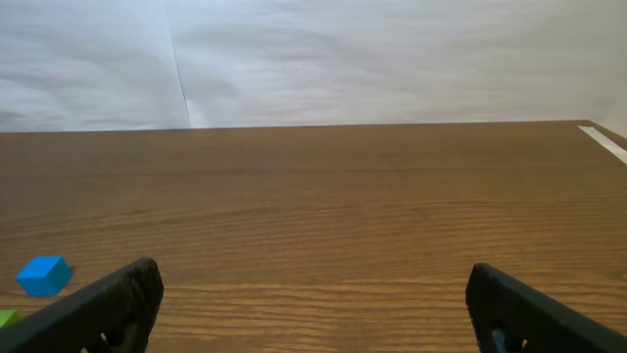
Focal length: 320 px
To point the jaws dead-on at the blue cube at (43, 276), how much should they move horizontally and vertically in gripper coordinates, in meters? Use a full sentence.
The in-plane displacement from the gripper axis to the blue cube at (43, 276) amounts to 0.248 m to the left and 0.141 m down.

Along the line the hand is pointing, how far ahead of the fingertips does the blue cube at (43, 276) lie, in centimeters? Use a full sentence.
For the fingertips to be even with the blue cube at (43, 276), the arm must advance 13.7 cm.

